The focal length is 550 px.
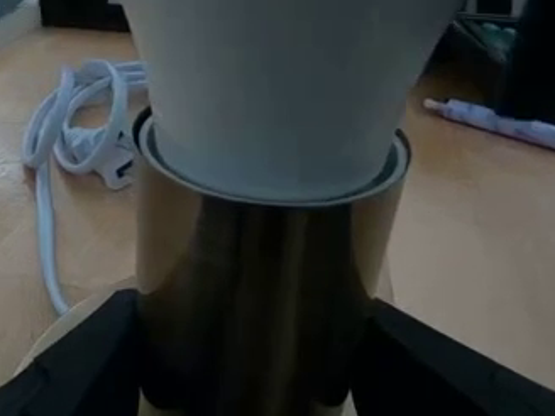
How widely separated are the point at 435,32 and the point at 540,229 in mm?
171

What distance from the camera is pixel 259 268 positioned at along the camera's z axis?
7.5 centimetres

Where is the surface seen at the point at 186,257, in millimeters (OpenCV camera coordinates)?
(-13, 7, 76)

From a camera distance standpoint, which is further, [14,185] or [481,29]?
[481,29]

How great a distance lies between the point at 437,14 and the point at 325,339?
1.85 inches

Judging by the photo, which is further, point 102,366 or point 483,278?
point 483,278

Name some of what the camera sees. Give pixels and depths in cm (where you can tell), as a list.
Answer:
- brass socket (261, 333): 8.0 cm
- white cord (71, 132)
- bulb (273, 29): 6.0 cm

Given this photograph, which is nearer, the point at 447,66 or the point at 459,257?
the point at 459,257

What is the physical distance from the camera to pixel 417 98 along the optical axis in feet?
1.073

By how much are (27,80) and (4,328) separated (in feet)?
0.674

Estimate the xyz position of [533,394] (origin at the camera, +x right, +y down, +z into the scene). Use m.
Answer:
(0.030, 0.023, 0.071)

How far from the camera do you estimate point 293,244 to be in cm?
7.3

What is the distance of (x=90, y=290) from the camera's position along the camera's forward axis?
157mm

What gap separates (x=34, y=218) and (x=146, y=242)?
122 mm

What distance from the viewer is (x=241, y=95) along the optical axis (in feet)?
0.214

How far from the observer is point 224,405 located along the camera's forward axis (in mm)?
87

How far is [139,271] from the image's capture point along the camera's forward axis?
0.289ft

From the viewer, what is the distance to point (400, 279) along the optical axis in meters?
0.181
